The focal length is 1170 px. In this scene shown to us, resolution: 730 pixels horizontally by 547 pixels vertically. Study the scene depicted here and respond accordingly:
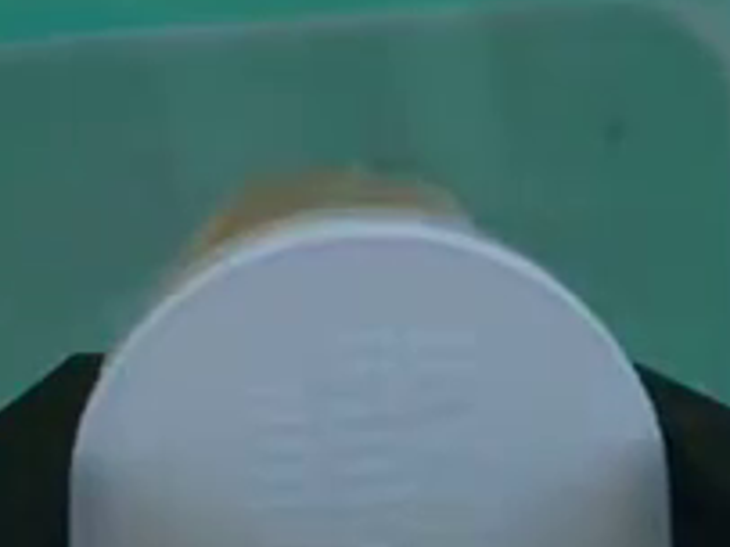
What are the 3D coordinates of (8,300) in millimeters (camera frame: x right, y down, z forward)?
(-49, 4, 156)

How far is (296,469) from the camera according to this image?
8.2 centimetres

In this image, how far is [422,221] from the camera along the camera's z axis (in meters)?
0.084

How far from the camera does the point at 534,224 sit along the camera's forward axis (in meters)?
0.162

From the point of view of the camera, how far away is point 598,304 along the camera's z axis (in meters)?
0.163

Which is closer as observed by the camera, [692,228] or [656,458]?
[656,458]

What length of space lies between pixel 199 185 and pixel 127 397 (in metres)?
0.079

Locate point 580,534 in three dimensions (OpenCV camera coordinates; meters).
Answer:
(0.015, 0.018, 0.085)

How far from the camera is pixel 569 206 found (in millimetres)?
162

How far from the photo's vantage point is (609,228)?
0.534 ft

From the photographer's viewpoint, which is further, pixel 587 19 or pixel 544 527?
pixel 587 19

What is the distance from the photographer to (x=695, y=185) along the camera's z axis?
0.535 feet

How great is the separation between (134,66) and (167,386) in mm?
84

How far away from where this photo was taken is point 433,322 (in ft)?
0.271

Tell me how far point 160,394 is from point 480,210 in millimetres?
87

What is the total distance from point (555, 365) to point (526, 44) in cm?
8.4
